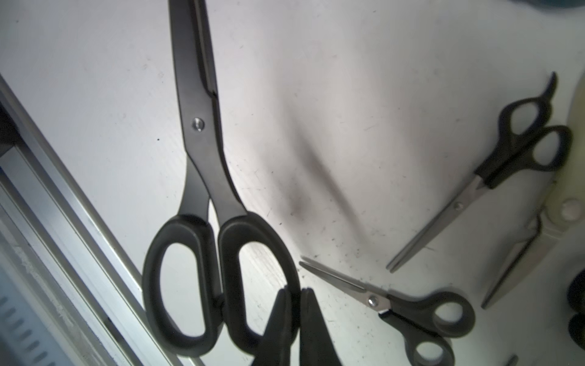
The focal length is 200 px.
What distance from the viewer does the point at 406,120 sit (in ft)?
0.490

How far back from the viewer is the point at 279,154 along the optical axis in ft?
0.505

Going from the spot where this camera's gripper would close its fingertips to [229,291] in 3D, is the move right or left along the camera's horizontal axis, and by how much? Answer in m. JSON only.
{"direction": "left", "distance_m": 0.030}

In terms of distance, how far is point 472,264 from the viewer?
157mm

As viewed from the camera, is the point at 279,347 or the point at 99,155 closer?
the point at 279,347

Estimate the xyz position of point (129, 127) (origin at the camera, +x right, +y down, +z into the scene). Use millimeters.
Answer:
(-128, -40, 162)

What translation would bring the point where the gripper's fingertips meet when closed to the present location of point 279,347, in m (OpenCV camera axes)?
(-0.004, -0.004, -0.033)

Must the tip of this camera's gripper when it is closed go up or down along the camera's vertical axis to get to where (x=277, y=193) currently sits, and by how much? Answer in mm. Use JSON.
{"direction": "up", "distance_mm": 42}

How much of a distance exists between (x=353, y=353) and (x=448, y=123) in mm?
182

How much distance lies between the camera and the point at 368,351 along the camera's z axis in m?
0.166

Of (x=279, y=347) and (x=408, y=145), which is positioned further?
(x=408, y=145)

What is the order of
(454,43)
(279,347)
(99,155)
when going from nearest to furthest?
1. (279,347)
2. (454,43)
3. (99,155)

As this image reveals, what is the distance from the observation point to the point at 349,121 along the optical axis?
150 mm

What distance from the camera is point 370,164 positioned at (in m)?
0.153

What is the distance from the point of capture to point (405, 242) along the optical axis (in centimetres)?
15.7

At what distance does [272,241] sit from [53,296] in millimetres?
227

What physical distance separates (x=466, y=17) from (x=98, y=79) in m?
0.274

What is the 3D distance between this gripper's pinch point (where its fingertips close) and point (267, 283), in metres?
0.076

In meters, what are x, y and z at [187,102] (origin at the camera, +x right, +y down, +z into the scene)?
(-0.042, -0.030, 0.084)

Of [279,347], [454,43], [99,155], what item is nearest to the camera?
[279,347]

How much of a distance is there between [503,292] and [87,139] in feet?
1.132

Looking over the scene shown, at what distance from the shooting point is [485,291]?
0.523ft

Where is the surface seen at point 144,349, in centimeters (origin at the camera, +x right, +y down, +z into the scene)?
(-13.0, 13.7, 18.0)

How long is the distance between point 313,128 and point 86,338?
26.0 cm

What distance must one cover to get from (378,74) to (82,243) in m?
0.270

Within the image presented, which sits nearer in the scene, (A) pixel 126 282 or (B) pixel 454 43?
(B) pixel 454 43

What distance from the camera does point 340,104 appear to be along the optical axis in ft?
0.491
